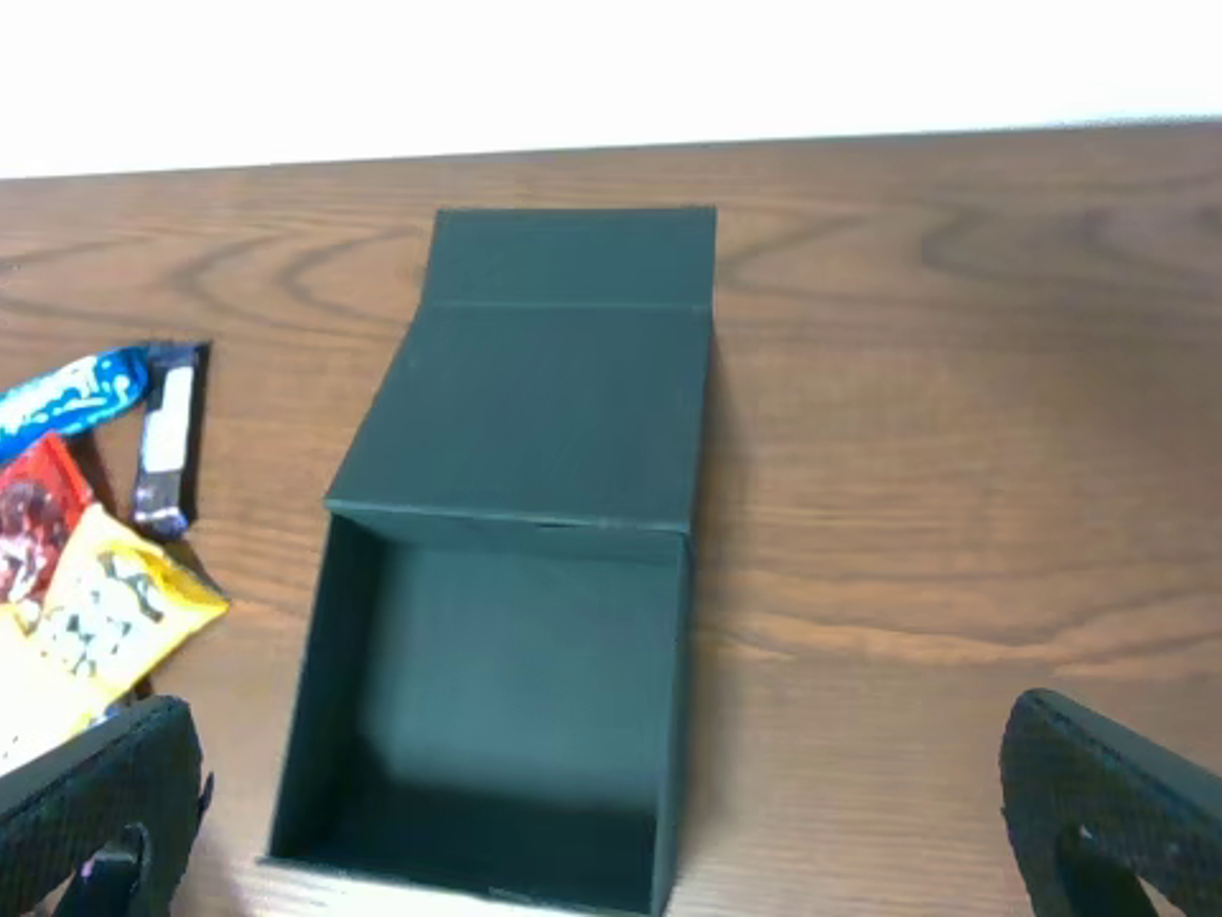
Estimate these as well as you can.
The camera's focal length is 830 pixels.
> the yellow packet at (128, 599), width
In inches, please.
~3.5 in
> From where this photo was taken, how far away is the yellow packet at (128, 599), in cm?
~50.3 cm
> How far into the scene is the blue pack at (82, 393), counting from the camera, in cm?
~56.6 cm
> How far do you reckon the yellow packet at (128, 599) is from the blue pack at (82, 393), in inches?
~6.3 in
